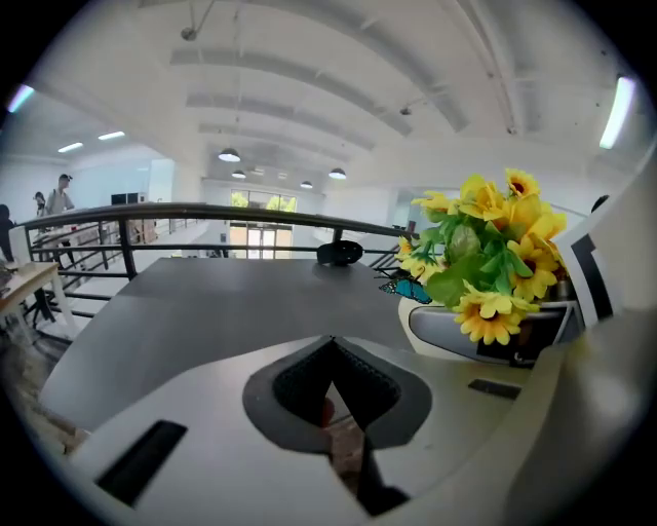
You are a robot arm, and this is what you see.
Identify whichever of pixel (386,326) and pixel (216,385) lies farther from the camera.
Pixel (386,326)
Pick the farther one: pixel (281,311) or pixel (326,128).
Pixel (326,128)
Estimate the extra distance from the camera to pixel (402,168) compared with pixel (365,334). I need it in cm.
315.4 cm
what is distance of pixel (321,125) to the camera
I need it in cm.
341.0 cm
